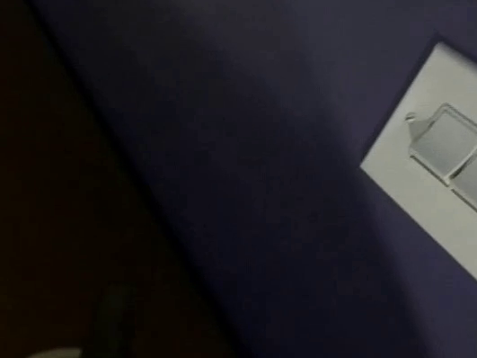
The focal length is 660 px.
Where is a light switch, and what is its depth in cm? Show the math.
Position in the image: (449, 138)
Edges: (426, 167), (464, 121)
Apparent size = √((464 − 426)² + (167 − 121)²) = 60 px
Real size ≈ 2.8 cm
Distance from the camera = focal length × real size / apparent size = 660 × 2.8 / 60 = 30.8 cm
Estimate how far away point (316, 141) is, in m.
0.41
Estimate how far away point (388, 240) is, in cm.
35.9
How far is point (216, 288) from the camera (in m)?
0.48
